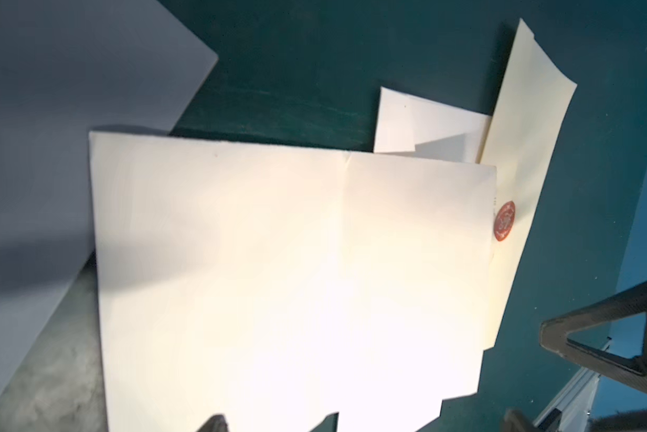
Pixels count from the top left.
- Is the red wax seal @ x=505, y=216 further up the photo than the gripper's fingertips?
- Yes.
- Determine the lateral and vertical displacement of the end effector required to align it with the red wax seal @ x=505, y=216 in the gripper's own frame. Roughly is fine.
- Right 11 cm and down 4 cm.
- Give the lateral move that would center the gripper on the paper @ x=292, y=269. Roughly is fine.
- Left 3 cm.
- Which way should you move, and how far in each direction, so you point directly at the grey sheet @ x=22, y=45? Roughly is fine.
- Left 9 cm and up 8 cm.
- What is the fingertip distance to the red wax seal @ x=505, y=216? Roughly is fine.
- Around 21 cm.
